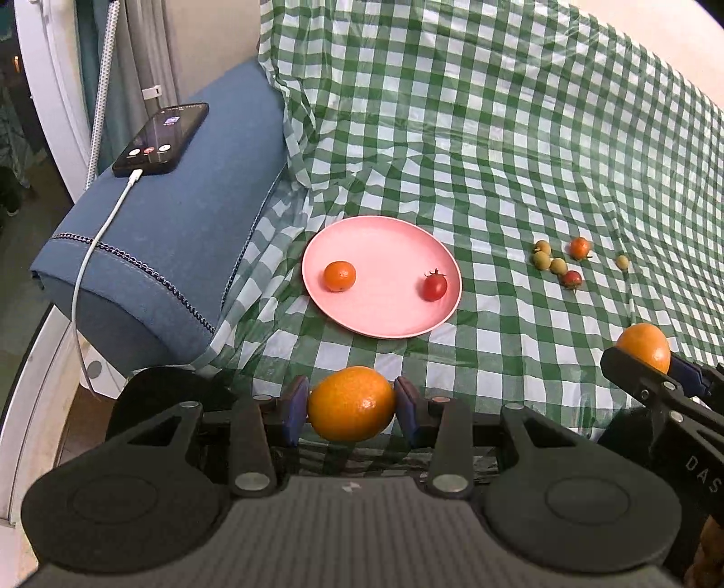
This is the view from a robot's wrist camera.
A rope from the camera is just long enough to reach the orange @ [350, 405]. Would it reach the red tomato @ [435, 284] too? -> no
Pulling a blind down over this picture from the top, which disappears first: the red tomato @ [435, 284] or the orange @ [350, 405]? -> the red tomato
